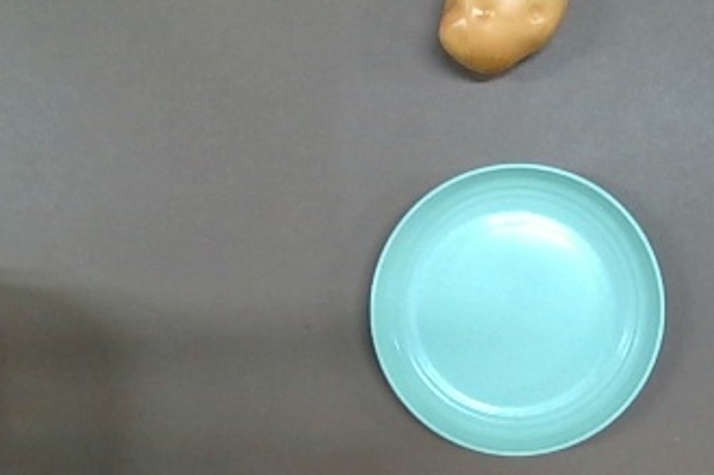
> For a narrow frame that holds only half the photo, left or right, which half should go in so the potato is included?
right
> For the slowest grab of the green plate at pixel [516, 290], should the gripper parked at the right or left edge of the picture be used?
left
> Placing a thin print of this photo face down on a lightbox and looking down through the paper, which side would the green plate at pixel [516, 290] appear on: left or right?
left
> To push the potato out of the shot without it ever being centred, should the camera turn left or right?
left
